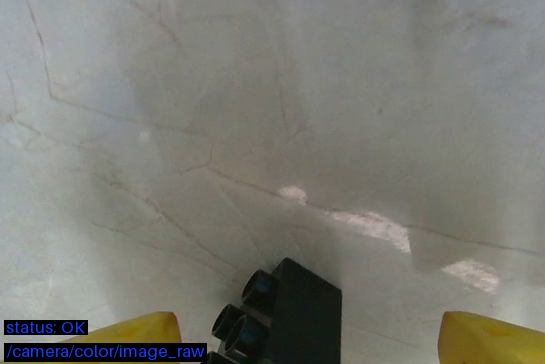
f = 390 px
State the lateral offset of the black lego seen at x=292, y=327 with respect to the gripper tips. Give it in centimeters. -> 0.4 centimetres left
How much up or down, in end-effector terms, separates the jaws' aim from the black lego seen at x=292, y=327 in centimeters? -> 0.6 centimetres up
